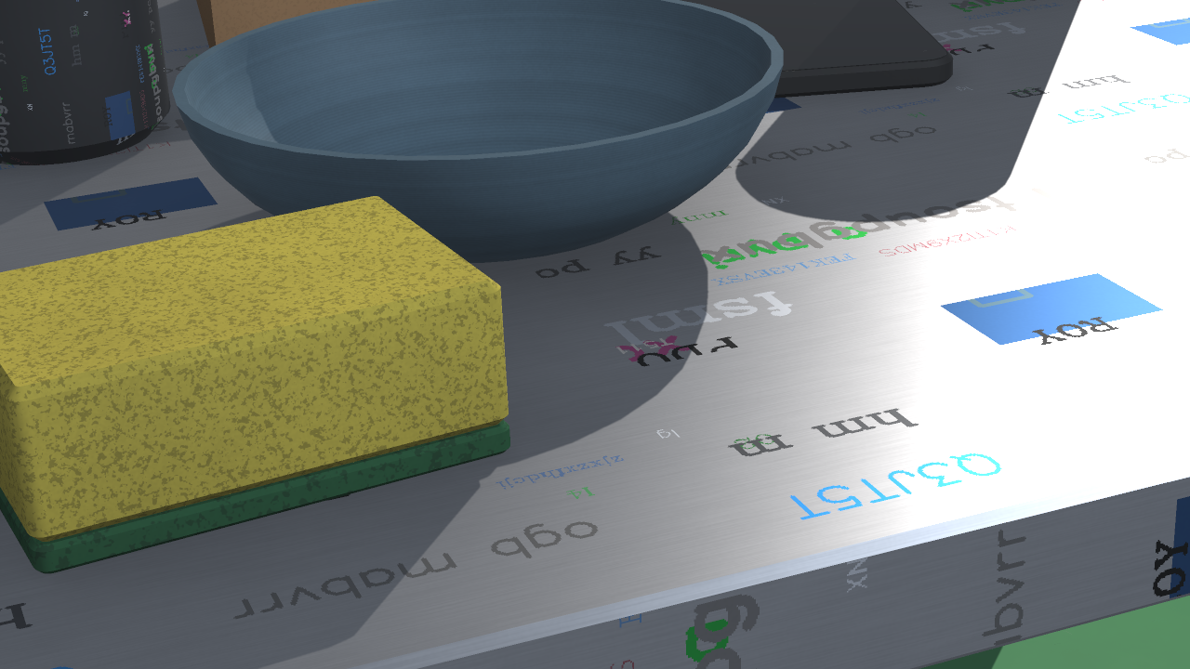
Question: Report the depth value at the bowl at pixel (483, 106). In millimetres, please. No need to be exact.
Answer: 585 mm

Question: How far into the scene is the point at (1073, 8), counting from the camera, in millimetres? No need to be exact.
Answer: 704 mm

Question: Find the distance between the point at (99, 135) and the camera. In millimetres, please. No need to be exact.
Answer: 590 mm

Question: Of the two, the sponge at pixel (239, 377) and the point at (557, 268), which one is farther back?
Answer: The point at (557, 268)

